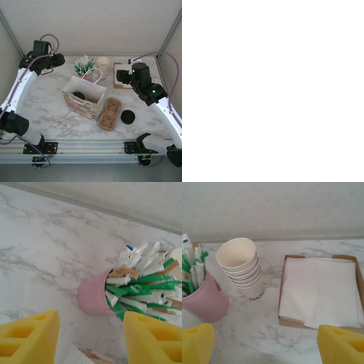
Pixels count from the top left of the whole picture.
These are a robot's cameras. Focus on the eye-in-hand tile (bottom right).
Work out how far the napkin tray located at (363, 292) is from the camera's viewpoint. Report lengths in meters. Roughly 0.388 m.
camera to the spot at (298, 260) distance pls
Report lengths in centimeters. Roughly 46.9 cm.
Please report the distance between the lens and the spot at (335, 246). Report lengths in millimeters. Roughly 551 mm.
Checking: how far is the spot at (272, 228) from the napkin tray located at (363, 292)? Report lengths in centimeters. Roughly 37.7 cm.
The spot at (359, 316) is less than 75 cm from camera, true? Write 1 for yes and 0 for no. 1
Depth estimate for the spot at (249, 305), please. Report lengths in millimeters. Roughly 450 mm.
